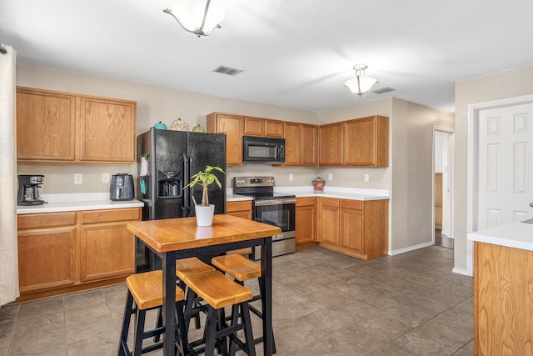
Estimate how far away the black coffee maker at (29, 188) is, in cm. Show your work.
Edges: (31, 174), (31, 205)
Real size ~ 32.0 cm
Size in the image = 205 - 174 = 31 px
Focal length ~ 300 px
Depth = focal length * real size / size in the image = 300 * 32.0 / 31 = 309.7 cm
